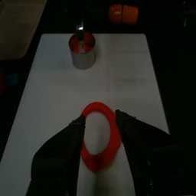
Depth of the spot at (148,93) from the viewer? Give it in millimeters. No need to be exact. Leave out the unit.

229

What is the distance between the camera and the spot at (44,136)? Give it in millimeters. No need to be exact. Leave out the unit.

201

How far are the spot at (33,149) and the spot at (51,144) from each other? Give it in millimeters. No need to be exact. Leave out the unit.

138

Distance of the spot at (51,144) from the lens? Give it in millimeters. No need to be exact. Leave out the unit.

82

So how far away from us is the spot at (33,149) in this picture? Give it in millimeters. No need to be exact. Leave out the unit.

193

